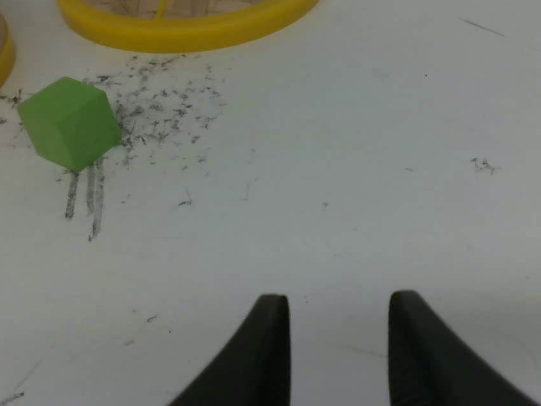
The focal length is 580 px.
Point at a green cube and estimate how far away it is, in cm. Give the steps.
Location: (68, 118)
Edges: (49, 85), (93, 161)
Size in pixels = √((93 − 49)² + (161 − 85)²) = 88 px
Actual size ≈ 4.8 cm
Depth = focal length × actual size ÷ size in pixels = 580 × 4.8 ÷ 88 = 31.6 cm
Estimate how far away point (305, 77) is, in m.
0.388
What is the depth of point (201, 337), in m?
0.247
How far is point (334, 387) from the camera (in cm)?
22.8
